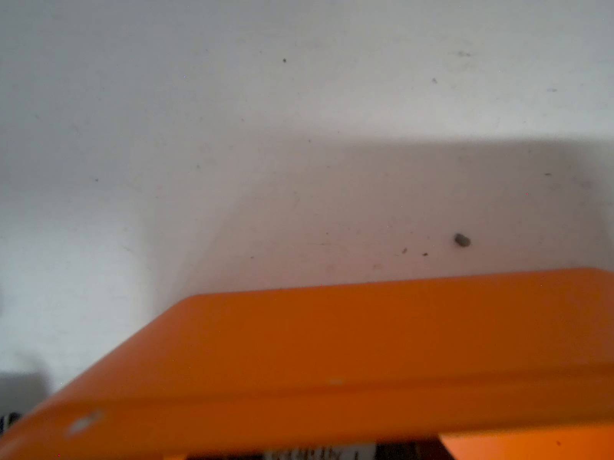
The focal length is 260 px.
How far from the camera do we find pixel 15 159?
0.093 meters

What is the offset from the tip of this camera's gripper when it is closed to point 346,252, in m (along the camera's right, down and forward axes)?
(0.009, -0.041, -0.004)

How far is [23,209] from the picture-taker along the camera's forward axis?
95 millimetres

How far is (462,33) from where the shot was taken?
3.16 inches

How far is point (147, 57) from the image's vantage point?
0.286 feet

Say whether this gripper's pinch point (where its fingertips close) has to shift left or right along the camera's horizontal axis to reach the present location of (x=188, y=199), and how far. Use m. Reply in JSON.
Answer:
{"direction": "left", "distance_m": 0.046}

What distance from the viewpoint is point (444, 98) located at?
83 mm

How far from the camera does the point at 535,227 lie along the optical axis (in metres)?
0.086

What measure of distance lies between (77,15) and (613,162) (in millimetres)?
185

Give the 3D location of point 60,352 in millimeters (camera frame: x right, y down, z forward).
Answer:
(-90, 42, 101)

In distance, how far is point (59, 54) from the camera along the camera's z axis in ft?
0.290

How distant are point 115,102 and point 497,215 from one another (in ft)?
0.443

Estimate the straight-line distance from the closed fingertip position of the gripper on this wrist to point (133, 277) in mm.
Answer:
75

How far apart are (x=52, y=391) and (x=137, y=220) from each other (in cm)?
7.1

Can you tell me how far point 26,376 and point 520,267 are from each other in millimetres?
186

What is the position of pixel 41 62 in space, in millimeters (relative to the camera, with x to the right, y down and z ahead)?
(-87, -52, 89)

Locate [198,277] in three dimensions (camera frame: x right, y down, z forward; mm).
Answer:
(-38, 16, 96)

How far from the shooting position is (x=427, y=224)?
89 mm

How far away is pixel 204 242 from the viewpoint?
0.307ft

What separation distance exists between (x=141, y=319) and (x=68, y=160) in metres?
0.057

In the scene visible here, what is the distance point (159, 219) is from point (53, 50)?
0.199 ft
